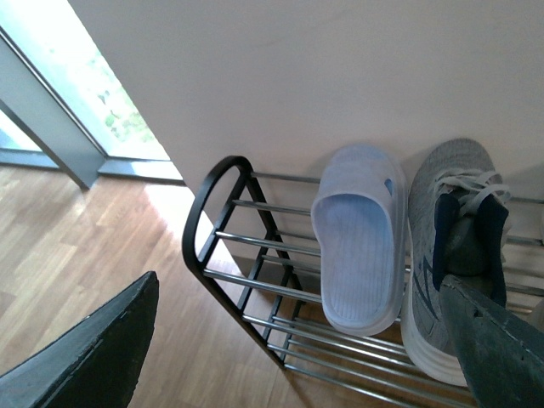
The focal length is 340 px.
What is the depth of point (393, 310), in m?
0.324
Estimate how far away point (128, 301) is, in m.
0.082
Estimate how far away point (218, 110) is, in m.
0.482
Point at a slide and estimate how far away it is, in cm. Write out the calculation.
Position in the image: (360, 247)
Edges: (317, 238), (405, 241)
Apparent size = sqrt((405 - 317)^2 + (241 - 238)^2) = 88 px
True size ≈ 9.5 cm
Depth = focal length * true size / apparent size = 340 * 9.5 / 88 = 36.7 cm
